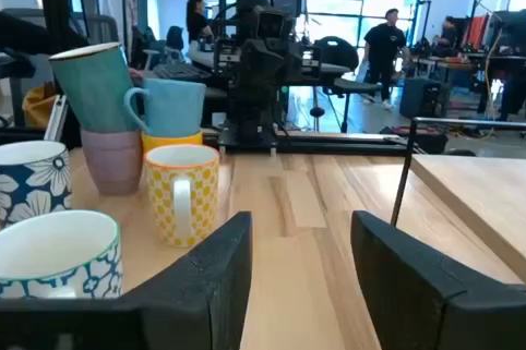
which direction does the cup need to be dragged to reach the yellow-patterned mug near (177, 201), right or left?
Answer: right
In the direction the gripper is pointing, would moving 100 millimeters leave the fingertips short of the cup? (yes/no)
Answer: Yes
